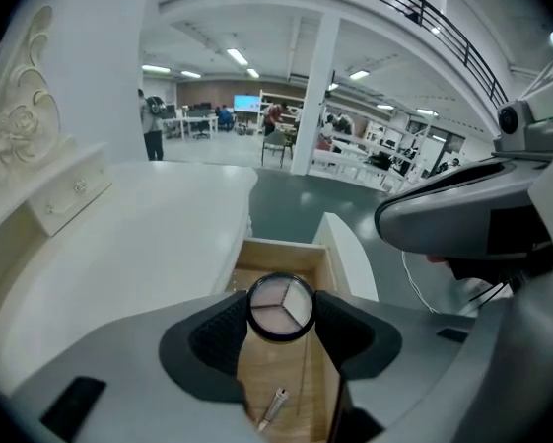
Question: How far does the camera sit from the round three-shade compact near (280, 308)? Answer in a sentence.
Answer: The round three-shade compact near (280, 308) sits about 9.0 centimeters away.

Question: How far does the camera sit from the spot at pixel (261, 200)? Answer in a sentence.
Answer: The spot at pixel (261, 200) sits about 177.1 centimeters away.

Question: How far does the camera sit from the spot at pixel (322, 238)? Answer in a sentence.
Answer: The spot at pixel (322, 238) sits about 29.1 centimeters away.

Question: How far does the camera sit from the spot at pixel (169, 268)? Answer in a sentence.
Answer: The spot at pixel (169, 268) sits about 12.6 centimeters away.

Question: How far does the camera sit from the spot at pixel (376, 176)? Answer in a sentence.
Answer: The spot at pixel (376, 176) sits about 285.5 centimeters away.

Question: How far does the camera sit from the spot at pixel (382, 233)? Answer in a sentence.
Answer: The spot at pixel (382, 233) sits about 7.1 centimeters away.

Question: please estimate depth for the spot at pixel (292, 80)
Answer in a sentence.
Answer: That's 343.2 centimeters.

